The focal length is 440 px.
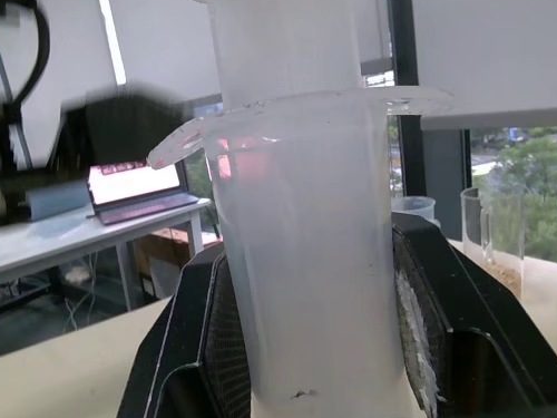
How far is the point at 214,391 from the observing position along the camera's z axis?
0.061 metres

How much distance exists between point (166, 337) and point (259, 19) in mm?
55

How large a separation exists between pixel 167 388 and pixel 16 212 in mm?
127

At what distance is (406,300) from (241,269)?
0.030 m

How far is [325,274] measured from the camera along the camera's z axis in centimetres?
7.8

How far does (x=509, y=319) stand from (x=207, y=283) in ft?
0.157

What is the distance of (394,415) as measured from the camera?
0.275 ft

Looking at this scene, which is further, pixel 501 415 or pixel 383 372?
pixel 383 372

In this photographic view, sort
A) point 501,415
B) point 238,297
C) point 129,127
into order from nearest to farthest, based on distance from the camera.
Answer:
point 501,415 < point 238,297 < point 129,127

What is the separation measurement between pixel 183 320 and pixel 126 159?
10.4 cm

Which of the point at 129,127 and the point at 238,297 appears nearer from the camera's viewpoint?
the point at 238,297

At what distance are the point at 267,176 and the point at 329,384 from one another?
0.133 ft

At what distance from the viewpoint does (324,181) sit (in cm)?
7.5

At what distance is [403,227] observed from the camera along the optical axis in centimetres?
8.2

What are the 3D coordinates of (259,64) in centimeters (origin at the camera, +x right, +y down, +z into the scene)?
(-0.3, -2.6, 8.0)

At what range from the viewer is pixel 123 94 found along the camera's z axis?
5.95 inches

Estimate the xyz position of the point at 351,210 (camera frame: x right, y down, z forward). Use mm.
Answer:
(13, 0, 77)

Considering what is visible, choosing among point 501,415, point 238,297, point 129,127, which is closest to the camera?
point 501,415

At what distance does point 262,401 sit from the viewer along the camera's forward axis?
3.28 inches

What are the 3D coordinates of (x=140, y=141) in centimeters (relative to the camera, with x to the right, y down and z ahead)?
(-4.8, -2.4, 15.4)

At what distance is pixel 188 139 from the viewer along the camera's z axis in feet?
0.272

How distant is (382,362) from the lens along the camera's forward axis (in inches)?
3.25
